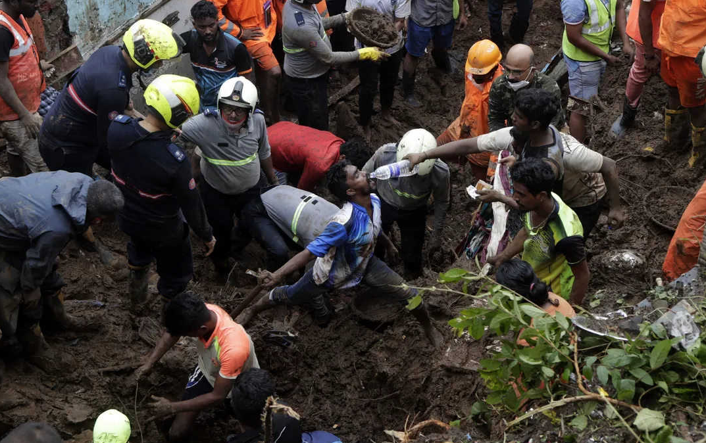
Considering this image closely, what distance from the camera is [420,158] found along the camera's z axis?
5.54 meters

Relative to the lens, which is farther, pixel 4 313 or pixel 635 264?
pixel 635 264

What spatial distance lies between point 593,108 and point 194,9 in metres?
4.28

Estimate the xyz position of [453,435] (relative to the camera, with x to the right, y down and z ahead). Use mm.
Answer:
(554, 1186, 3898)

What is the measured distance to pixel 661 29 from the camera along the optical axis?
641cm

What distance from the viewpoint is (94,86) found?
5563mm

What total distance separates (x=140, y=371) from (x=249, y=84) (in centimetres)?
237

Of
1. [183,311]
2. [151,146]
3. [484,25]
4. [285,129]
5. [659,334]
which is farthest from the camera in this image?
[484,25]

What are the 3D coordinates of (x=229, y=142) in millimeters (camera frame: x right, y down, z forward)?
(-1008, -646, 5791)

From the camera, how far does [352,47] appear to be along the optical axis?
892 cm

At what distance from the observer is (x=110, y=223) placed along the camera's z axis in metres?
6.84

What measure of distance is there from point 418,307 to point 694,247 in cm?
204

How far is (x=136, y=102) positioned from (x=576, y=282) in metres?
5.28

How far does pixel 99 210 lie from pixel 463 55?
662 centimetres

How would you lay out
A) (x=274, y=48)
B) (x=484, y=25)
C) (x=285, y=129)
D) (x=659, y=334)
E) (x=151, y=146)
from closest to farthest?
(x=659, y=334) < (x=151, y=146) < (x=285, y=129) < (x=274, y=48) < (x=484, y=25)

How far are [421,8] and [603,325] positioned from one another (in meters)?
5.62

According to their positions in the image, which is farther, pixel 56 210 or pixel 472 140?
pixel 472 140

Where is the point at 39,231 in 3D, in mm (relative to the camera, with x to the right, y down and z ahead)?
(-1958, 64, 4441)

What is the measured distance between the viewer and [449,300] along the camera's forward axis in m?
5.96

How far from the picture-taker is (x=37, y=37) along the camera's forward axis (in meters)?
7.25

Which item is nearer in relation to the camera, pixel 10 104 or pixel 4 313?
pixel 4 313

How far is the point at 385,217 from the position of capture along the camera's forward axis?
6342mm

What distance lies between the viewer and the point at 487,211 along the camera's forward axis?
5.46m
